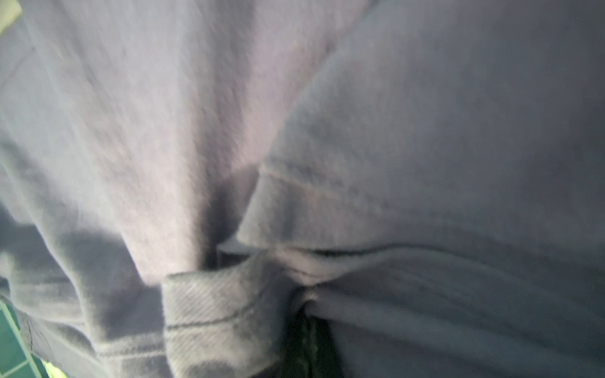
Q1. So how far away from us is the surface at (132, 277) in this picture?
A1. Approximately 12.2 centimetres

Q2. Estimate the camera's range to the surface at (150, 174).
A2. Approximately 9.9 centimetres

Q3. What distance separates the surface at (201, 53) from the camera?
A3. Approximately 7.2 centimetres

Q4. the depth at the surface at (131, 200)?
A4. Approximately 10.4 centimetres

